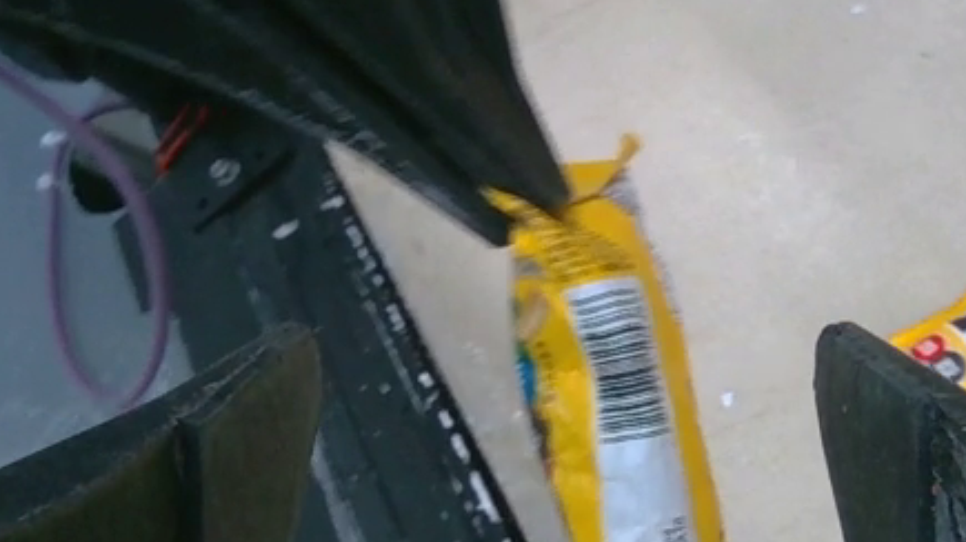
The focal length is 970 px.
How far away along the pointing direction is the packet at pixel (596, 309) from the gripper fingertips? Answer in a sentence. It's 2.2 centimeters.
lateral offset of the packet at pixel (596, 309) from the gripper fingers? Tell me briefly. Just about 0.5 centimeters to the right.
